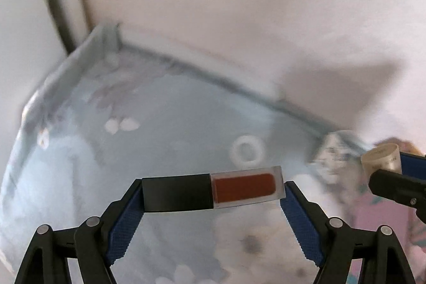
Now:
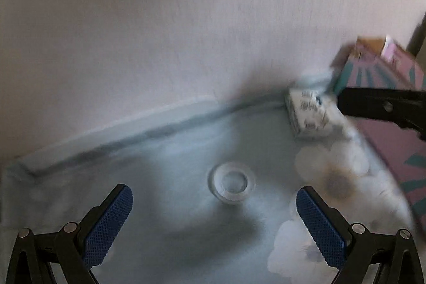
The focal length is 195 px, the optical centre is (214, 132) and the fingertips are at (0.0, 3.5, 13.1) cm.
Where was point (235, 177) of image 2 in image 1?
[250, 150]
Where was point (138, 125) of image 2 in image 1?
[220, 69]
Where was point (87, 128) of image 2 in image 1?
[184, 43]
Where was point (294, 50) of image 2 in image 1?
[356, 108]
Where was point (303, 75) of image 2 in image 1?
[348, 131]
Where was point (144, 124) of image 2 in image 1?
[224, 71]
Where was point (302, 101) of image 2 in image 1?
[332, 145]
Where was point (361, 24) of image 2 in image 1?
[418, 133]
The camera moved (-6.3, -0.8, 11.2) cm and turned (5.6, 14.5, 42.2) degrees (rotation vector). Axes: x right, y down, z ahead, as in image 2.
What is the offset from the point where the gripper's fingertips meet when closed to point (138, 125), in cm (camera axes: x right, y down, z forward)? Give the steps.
Same point in image 1: (220, 69)
Lens distortion: small
Corrected for the turn = (220, 69) rotated by (-5.6, -14.5, -42.2) degrees = (136, 116)
Shift in y = 116 - 125 = -9 px, too small to triangulate
Estimated depth ≈ 18.2 cm
Right of the camera ≈ -7.5 cm
Down from the camera ≈ -0.8 cm
From the fingertips = (right, down, depth) - fingertips = (-7.5, -0.8, 18.2) - (0.0, 3.5, 13.1) = (-7.5, -4.3, 5.1) cm
Between the fingers? no
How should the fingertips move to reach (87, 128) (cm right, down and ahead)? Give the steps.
Same point in image 1: (184, 43)
Lens distortion: too large to triangulate
Estimated depth ≈ 15.8 cm
Right of the camera ≈ -12.1 cm
Down from the camera ≈ -0.4 cm
From the fingertips = (right, down, depth) - fingertips = (-12.1, -0.4, 15.8) - (0.0, 3.5, 13.1) = (-12.1, -3.9, 2.7) cm
Between the fingers? no
